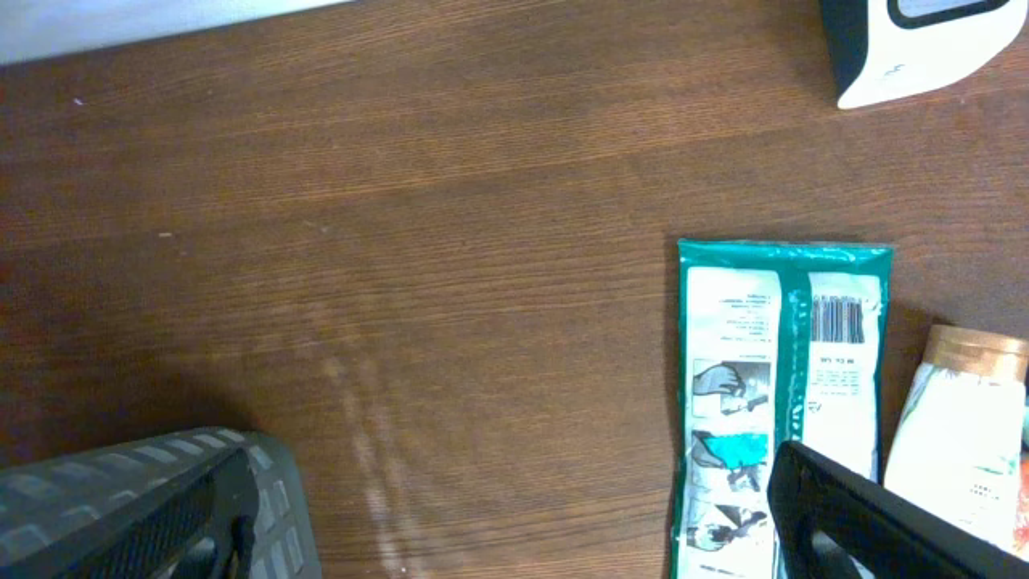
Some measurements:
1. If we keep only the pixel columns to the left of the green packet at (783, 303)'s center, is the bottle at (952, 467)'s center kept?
no
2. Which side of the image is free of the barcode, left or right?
left
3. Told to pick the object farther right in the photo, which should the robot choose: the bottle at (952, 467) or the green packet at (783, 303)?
the bottle
